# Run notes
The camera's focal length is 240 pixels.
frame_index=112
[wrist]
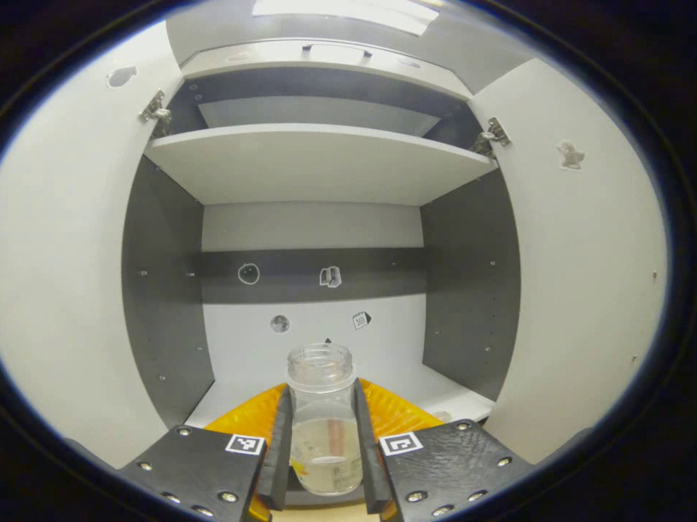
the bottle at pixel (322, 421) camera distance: 0.095 meters
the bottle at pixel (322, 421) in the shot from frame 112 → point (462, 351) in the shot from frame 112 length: 0.410 meters
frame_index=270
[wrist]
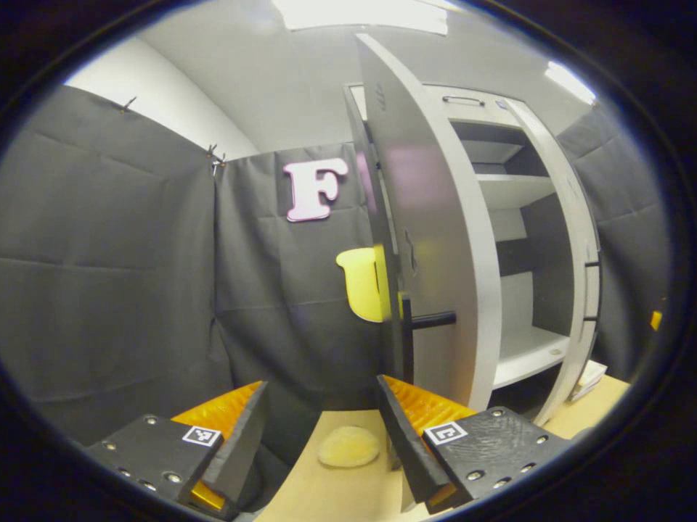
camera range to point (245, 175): 0.996 meters
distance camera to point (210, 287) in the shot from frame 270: 0.802 meters
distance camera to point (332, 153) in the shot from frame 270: 1.075 meters
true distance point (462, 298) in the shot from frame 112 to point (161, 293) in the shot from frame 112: 0.521 meters
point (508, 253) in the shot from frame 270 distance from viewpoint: 0.627 meters
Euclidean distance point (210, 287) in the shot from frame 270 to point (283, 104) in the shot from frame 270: 2.616 meters
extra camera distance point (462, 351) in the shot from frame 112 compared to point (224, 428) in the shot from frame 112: 0.333 meters
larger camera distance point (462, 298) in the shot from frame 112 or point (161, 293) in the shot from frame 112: Point (462, 298) in the shot from frame 112
